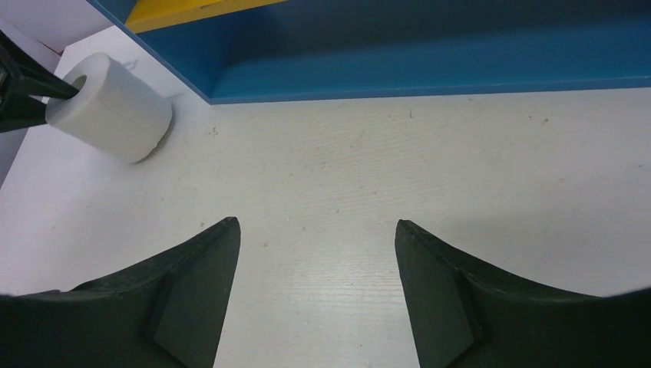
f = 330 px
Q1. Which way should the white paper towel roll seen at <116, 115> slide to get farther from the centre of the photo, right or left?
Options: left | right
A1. left

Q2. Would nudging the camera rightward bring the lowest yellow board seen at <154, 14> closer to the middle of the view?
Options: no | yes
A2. no

